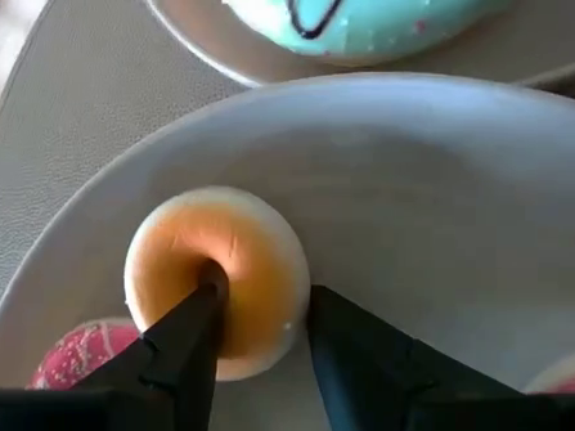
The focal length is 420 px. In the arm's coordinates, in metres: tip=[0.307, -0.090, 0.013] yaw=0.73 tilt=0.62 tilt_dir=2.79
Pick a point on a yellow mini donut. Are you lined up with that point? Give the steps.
Yellow mini donut: at (255, 245)
Where the gripper would land if it went straight down: (270, 308)
Offset right in the picture ≈ 0.001 m
Offset up in the picture ≈ 0.014 m
Picture right, in the arm's axes = (cos(yaw), sin(yaw)) = (cos(0.73), sin(0.73)) = (0.745, 0.667)
Picture up, in the arm's axes = (-sin(yaw), cos(yaw)) = (-0.667, 0.745)
Move = offset right × picture right + offset up × picture up = 0.001 × (0.745, 0.667) + 0.014 × (-0.667, 0.745) = (-0.009, 0.011) m
Goal = tip + move = (0.307, -0.090) + (-0.009, 0.011) = (0.298, -0.079) m
Distance to move = √((-0.009)² + 0.011²) = 0.014 m
Lined up (within 0.02 m)? 0.014 < 0.02, so yes
